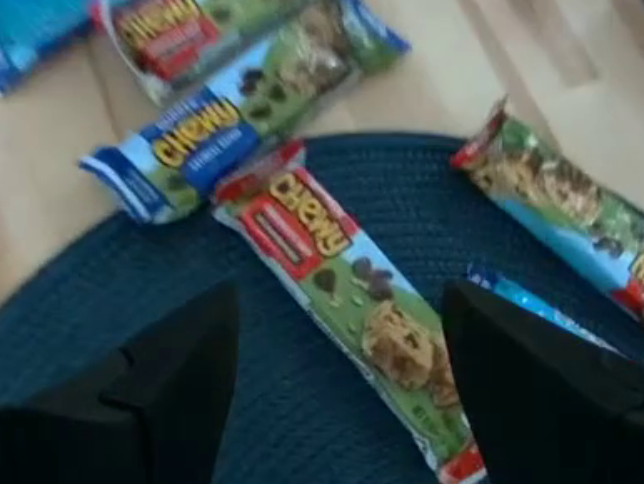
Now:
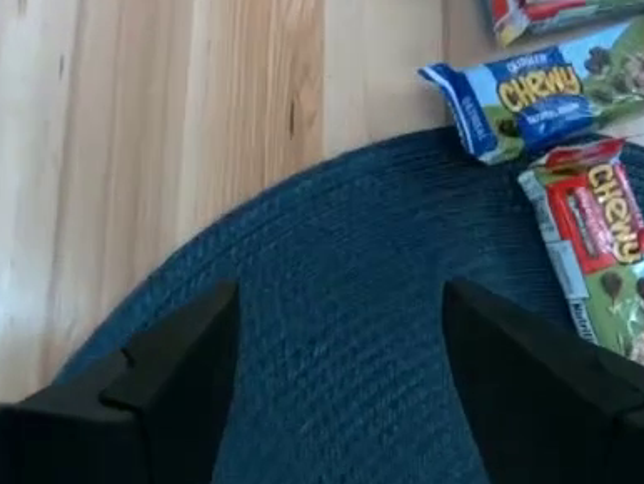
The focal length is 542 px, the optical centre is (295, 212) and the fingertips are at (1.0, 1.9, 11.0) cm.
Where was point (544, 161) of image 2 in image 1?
[218, 197]
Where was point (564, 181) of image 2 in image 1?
[251, 205]
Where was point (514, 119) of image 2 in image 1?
[180, 172]
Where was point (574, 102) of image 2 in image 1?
[236, 131]
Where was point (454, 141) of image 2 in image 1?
[127, 216]
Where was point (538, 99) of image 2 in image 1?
[197, 144]
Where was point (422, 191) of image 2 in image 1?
[138, 271]
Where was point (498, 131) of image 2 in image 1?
[166, 189]
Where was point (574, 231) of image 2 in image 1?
[274, 246]
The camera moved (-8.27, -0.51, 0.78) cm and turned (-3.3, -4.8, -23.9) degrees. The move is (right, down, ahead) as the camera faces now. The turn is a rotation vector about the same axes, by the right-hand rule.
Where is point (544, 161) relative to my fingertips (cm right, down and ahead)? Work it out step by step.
Match in image 1: (218, 197)
Lens distortion: small
With the camera's turn undone = (218, 197) rotated by (3.3, 4.8, 23.9) degrees = (281, 146)
Shift in x = 281 - 544 = -263 px
Pixels from centre = 281 - 295 = -14 px
Depth = (focal length * move right - pixels from centre * move ahead) / shift = (542 * (-8.27) - (-14) * 0.78) / (-263) = (-4482.34 - (-10.92)) / (-263) = -4471.42 / (-263) = 17.0 cm
Right of the camera = (x - centre x) * depth / focal length = (544 - 295) * 17.0 / 542 = 7.8 cm
Down from the camera = (y - centre y) * depth / focal length = (161 - 212) * 17.0 / 542 = -1.6 cm
Offset = (right, down, depth) - fingertips = (7.8, -1.6, 17.0) - (1.0, 1.9, 11.0) = (6.8, -3.5, 6.0) cm
Between the fingers? no
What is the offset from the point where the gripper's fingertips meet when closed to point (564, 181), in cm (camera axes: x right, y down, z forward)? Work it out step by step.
Match in image 1: (251, 205)
Lens distortion: small
With the camera's turn undone = (251, 205) rotated by (3.3, 4.8, 23.9) degrees = (308, 167)
Shift in x = 308 - 564 = -256 px
Pixels from centre = 308 - 295 = 13 px
Depth = (focal length * move right - pixels from centre * move ahead) / shift = (542 * (-8.27) - 13 * 0.78) / (-256) = (-4482.34 - 10.14) / (-256) = -4492.48 / (-256) = 17.5 cm
Right of the camera = (x - centre x) * depth / focal length = (564 - 295) * 17.5 / 542 = 8.7 cm
Down from the camera = (y - centre y) * depth / focal length = (181 - 212) * 17.5 / 542 = -1.0 cm
Offset = (right, down, depth) - fingertips = (8.7, -1.0, 17.5) - (1.0, 1.9, 11.0) = (7.7, -2.9, 6.5) cm
Between the fingers? no
